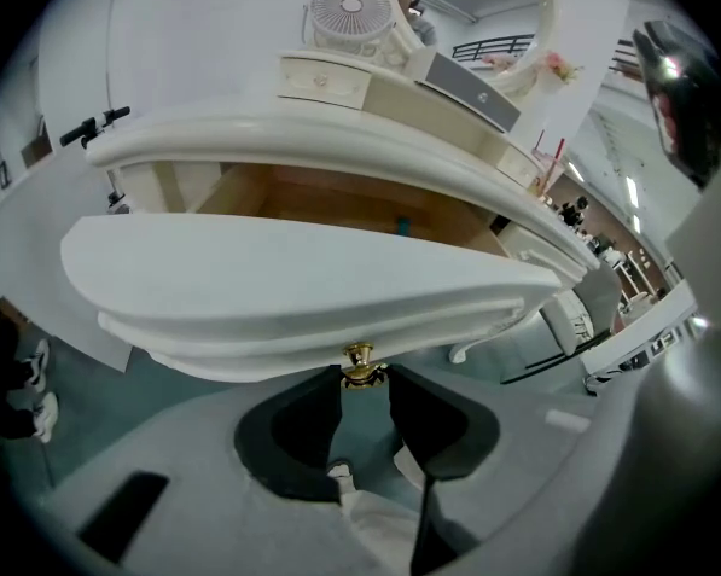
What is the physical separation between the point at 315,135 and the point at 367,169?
0.04 meters

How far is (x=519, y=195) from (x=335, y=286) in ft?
0.77

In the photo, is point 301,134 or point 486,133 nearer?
point 301,134

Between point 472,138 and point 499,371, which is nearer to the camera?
point 472,138

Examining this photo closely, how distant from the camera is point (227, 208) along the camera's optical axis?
0.15 meters

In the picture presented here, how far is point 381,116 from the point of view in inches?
12.01

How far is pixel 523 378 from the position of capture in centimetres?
76.8

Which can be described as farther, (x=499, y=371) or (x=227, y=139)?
(x=499, y=371)

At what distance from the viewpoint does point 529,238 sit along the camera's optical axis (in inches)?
7.83

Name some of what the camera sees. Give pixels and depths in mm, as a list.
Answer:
- small gold knob (360,360): 107 mm

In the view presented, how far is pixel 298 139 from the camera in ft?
0.31

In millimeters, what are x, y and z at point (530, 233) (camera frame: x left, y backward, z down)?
(-242, -194, -75)

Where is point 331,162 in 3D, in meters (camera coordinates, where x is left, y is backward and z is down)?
(0.021, -0.110, -0.087)

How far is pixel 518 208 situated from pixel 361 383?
0.796 feet

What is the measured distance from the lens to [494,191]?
14.4cm

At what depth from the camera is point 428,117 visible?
319mm

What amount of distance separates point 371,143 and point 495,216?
0.709 feet

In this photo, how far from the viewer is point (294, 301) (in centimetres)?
8.7
